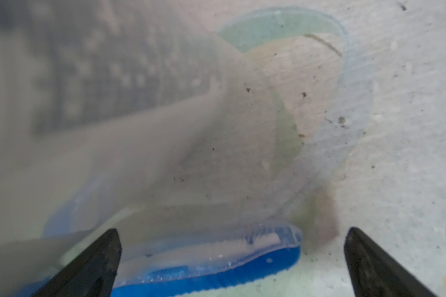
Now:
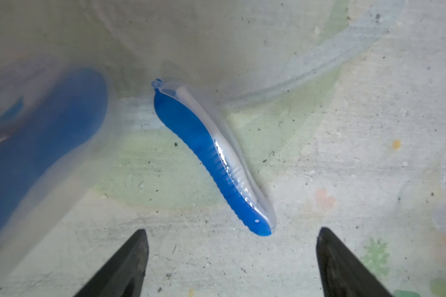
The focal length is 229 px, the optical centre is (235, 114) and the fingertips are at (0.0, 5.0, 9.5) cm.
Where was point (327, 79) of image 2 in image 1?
[301, 216]
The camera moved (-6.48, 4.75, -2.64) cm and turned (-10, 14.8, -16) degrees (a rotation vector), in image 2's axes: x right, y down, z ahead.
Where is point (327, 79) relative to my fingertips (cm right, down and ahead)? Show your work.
In image 1: (301, 216)
Lens distortion: small
Corrected for the turn = (301, 216) rotated by (10, -14.8, 16) degrees = (216, 175)
Parallax in x = 216 - 327 = -111 px
Pixels from centre = 216 - 235 = -19 px
Depth = (focal length * move right - pixels from centre * move ahead) / parallax = (229 * (-6.48) - (-19) * (-2.64)) / (-111) = (-1483.92 - 50.16) / (-111) = -1534.08 / (-111) = 13.8 cm
Right of the camera = (x - centre x) * depth / focal length = (327 - 235) * 13.8 / 229 = 5.5 cm
Down from the camera = (y - centre y) * depth / focal length = (79 - 114) * 13.8 / 229 = -2.1 cm
From the fingertips = (right, down, depth) - fingertips = (5.5, -2.1, 13.8) - (0.0, 5.0, 9.5) = (5.5, -7.1, 4.3) cm
Between the fingers? no
